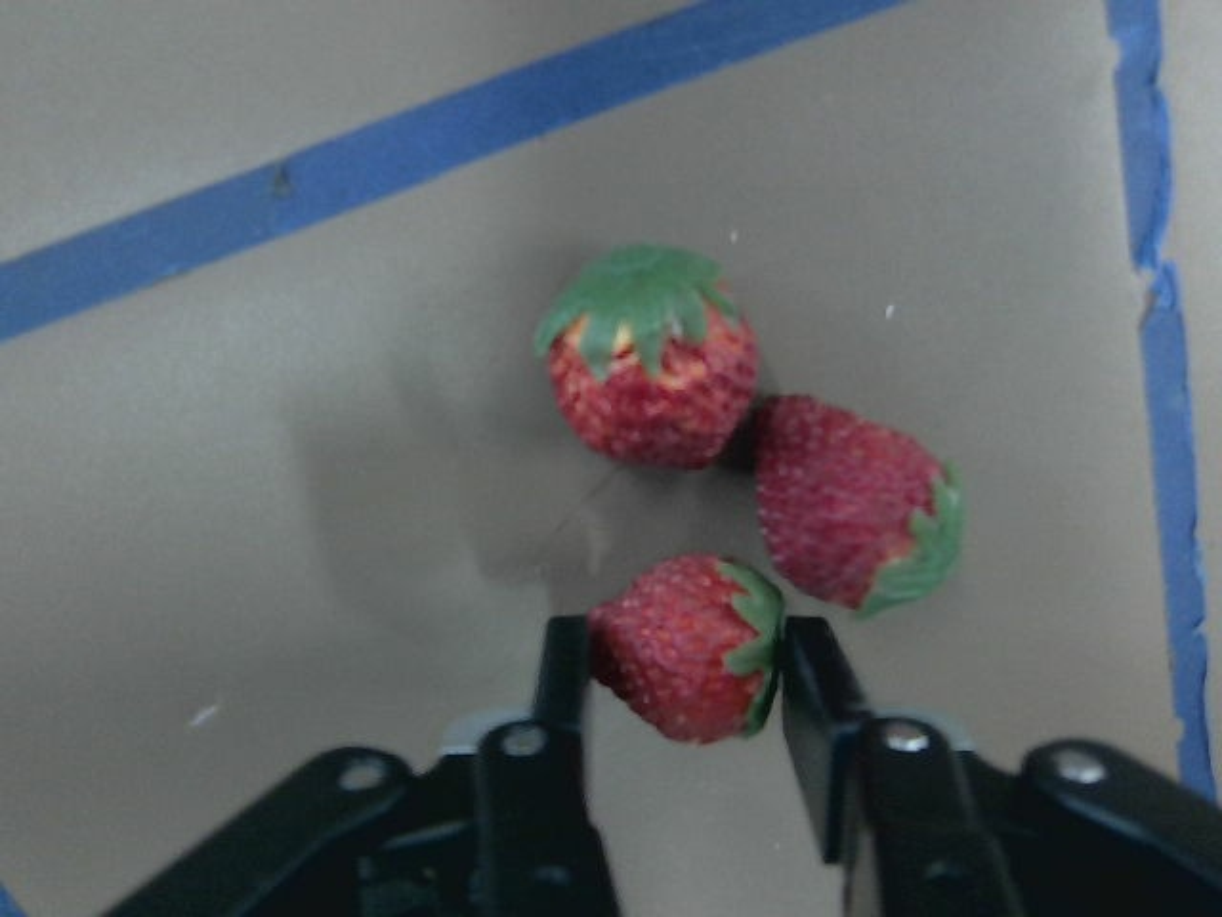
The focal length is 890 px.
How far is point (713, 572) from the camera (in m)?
0.143
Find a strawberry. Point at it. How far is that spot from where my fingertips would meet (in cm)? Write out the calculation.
Where the fingertips would meet: at (690, 672), depth: about 15.9 cm
Strawberry: at (646, 344), depth: about 12.2 cm
Ahead = object depth - fingertip depth = 12.2 - 15.9 = -3.7 cm
Right of the fingertips: about -0.9 cm
Down from the fingertips: about -5.4 cm
Total distance = sqrt(ahead^2 + right^2 + down^2) = sqrt((-3.7)^2 + (-0.9)^2 + (-5.4)^2) = 6.6 cm
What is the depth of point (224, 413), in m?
0.138
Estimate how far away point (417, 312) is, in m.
0.140
